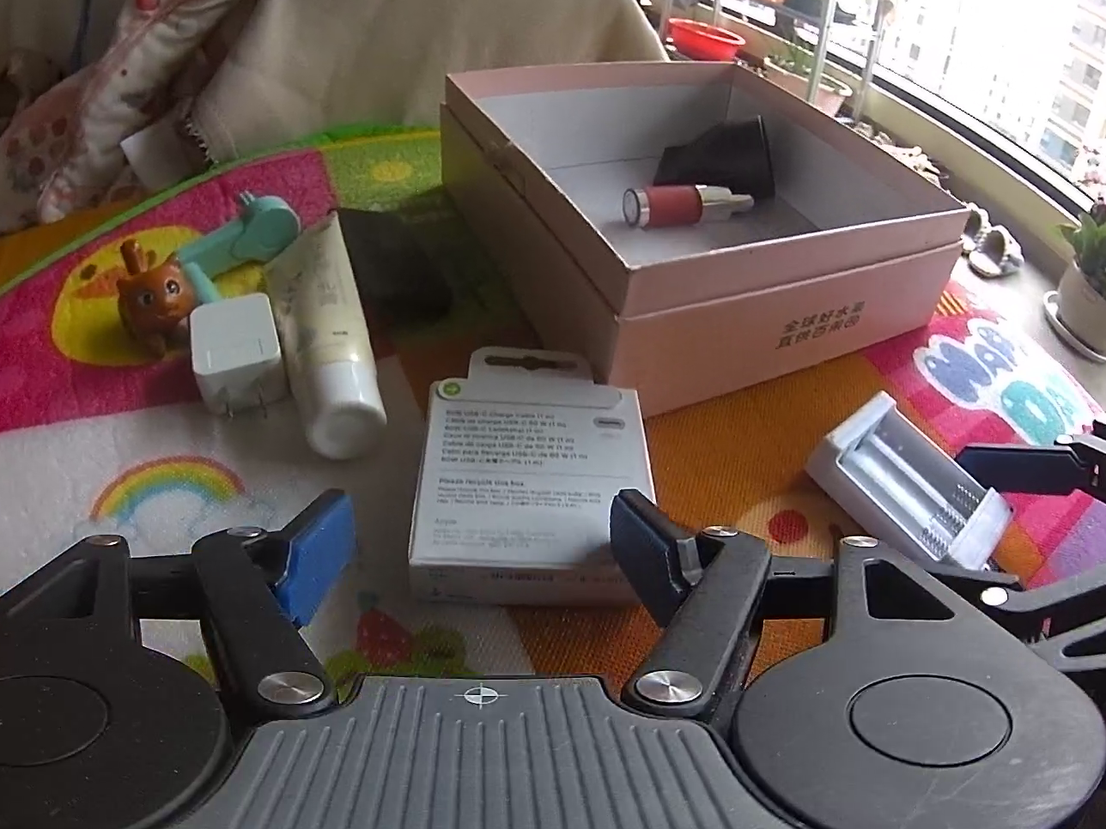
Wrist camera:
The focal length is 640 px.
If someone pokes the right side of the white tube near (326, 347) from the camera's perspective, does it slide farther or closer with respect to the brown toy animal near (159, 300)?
Closer.
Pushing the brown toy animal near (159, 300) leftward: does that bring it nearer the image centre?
No.
